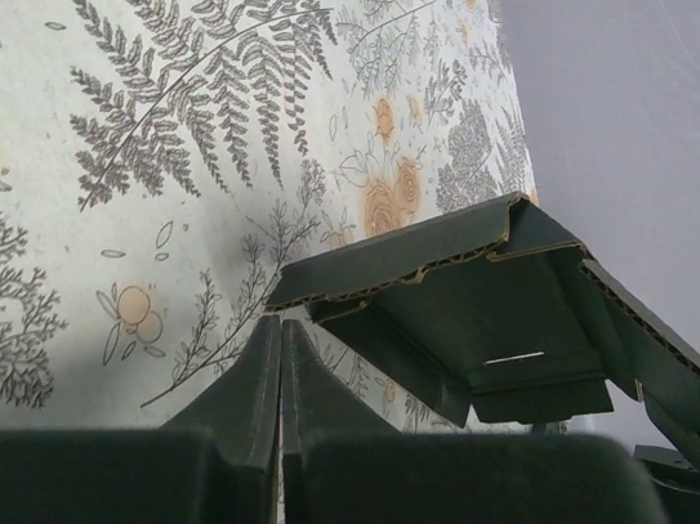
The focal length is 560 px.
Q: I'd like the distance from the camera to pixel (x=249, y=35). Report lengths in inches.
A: 7.4 inches.
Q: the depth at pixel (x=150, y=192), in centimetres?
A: 14.2 centimetres.
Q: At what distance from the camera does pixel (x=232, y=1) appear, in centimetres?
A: 18.1 centimetres.
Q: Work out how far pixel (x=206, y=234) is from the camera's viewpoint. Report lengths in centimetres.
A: 16.0 centimetres.
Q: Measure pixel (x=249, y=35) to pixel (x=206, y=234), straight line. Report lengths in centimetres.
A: 7.6 centimetres.
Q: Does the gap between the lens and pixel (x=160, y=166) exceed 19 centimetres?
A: Nope.
